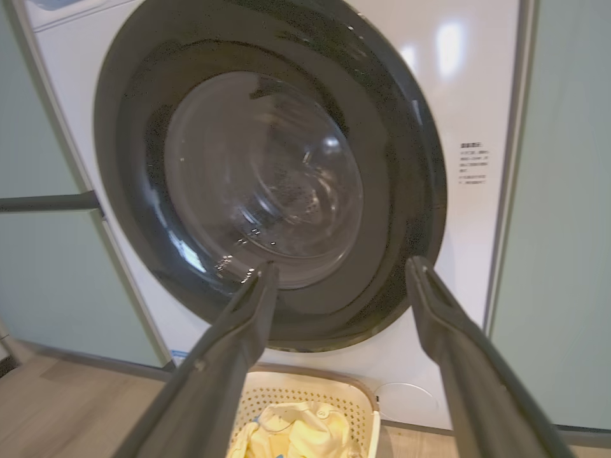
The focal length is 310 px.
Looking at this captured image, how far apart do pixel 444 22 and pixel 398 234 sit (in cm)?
21.2

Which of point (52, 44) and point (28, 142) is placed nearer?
point (52, 44)

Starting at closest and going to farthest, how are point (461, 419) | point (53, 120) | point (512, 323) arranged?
point (461, 419), point (512, 323), point (53, 120)

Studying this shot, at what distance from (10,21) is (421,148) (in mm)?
555

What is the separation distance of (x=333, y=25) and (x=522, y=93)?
0.627ft

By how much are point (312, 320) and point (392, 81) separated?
32.8 centimetres

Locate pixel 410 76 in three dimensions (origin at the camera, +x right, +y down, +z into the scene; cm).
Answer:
(9.6, -14.0, 27.3)

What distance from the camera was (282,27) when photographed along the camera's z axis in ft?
0.999

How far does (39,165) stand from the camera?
0.537 meters

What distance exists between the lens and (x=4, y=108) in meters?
0.505

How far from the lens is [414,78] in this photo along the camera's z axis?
0.903 ft

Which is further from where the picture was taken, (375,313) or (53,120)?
(53,120)

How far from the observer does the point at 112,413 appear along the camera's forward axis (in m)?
0.744

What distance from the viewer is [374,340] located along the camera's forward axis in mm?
472

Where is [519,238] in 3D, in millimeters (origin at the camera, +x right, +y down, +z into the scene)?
(248, 12, 332)

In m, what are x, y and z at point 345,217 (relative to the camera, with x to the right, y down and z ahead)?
(0.053, -0.014, 0.410)

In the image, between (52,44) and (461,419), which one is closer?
(461,419)

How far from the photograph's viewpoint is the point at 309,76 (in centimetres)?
32.2

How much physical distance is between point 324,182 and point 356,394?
0.351m

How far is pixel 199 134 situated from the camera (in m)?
0.438

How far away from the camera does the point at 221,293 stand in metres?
0.505

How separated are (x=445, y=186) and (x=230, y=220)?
32.0 centimetres

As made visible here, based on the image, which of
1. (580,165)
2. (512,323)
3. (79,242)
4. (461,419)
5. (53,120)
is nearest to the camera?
(461,419)
